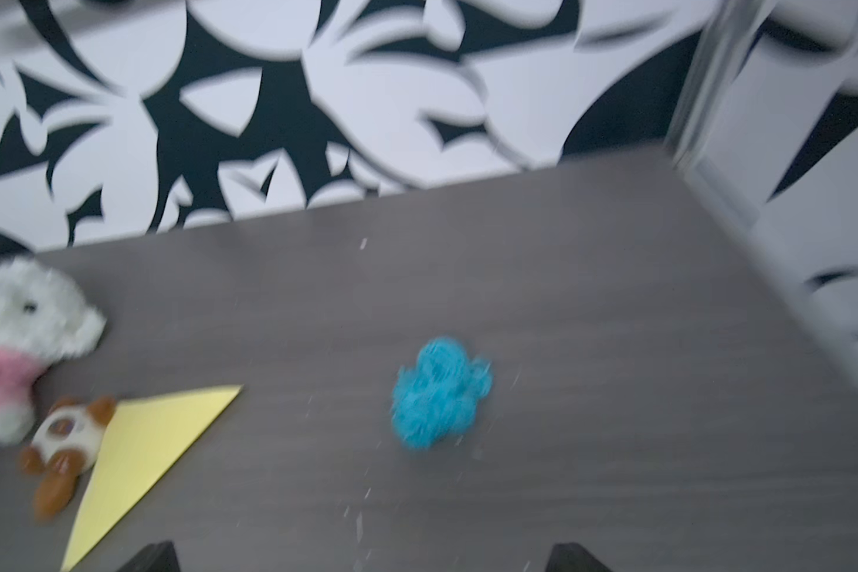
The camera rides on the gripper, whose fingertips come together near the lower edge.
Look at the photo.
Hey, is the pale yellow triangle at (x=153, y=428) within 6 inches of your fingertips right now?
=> No.
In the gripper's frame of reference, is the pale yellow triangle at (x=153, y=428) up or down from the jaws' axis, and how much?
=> Down 6.3 inches.
